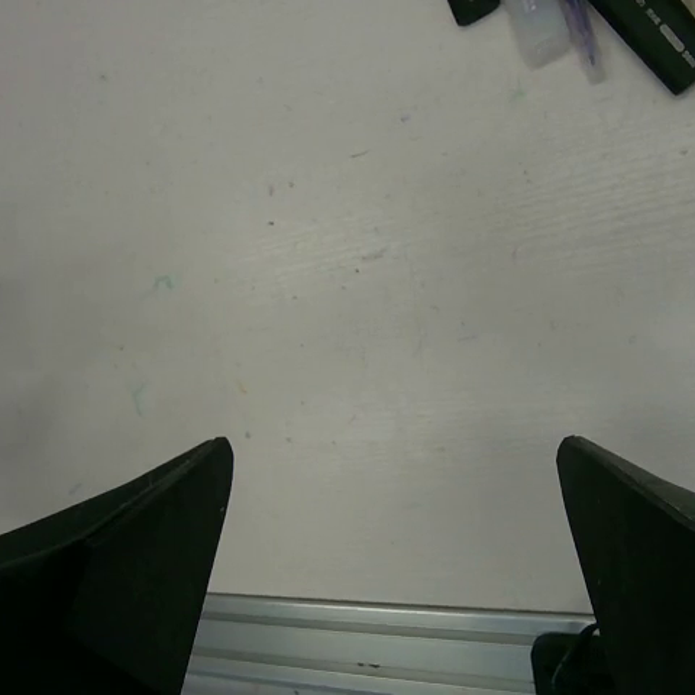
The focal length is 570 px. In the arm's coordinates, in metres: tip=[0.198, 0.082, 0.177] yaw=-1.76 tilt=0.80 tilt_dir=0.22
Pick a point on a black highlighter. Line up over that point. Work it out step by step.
Black highlighter: at (659, 29)
Where the gripper would land: (520, 343)
Error right in the image ~ 0.059 m
Error up in the image ~ 0.144 m
Image right, in the arm's axes = (cos(yaw), sin(yaw)) = (cos(-1.76), sin(-1.76)) = (-0.188, -0.982)
Image up, in the arm's axes = (-sin(yaw), cos(yaw)) = (0.982, -0.188)
Move = error right * image right + error up * image up = 0.059 * (-0.188, -0.982) + 0.144 * (0.982, -0.188) = (0.130, -0.085) m
Goal = tip + move = (0.198, 0.082) + (0.130, -0.085) = (0.328, -0.003) m
Length of the move = sqrt(0.130**2 + (-0.085)**2) = 0.155 m
Already lined up (within 0.02 m)? 0.155 >= 0.02, so no
